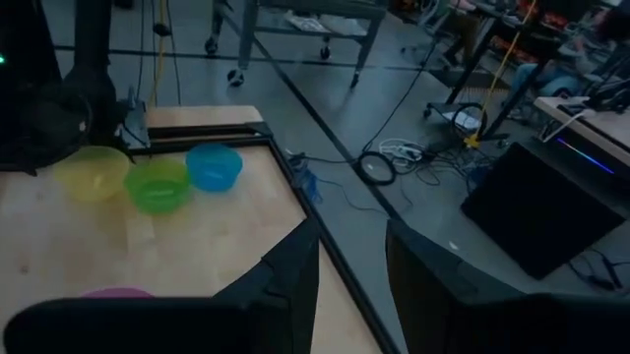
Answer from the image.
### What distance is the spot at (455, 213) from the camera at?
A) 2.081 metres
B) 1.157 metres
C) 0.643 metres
A)

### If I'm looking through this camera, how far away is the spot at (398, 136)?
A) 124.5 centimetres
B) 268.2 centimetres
B)

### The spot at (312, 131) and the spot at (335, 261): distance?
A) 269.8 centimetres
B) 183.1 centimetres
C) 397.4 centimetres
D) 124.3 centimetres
B)

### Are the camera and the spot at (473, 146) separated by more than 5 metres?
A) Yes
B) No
B)

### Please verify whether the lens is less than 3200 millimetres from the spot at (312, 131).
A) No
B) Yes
B)

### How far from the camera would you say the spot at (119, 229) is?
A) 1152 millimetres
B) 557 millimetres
B)

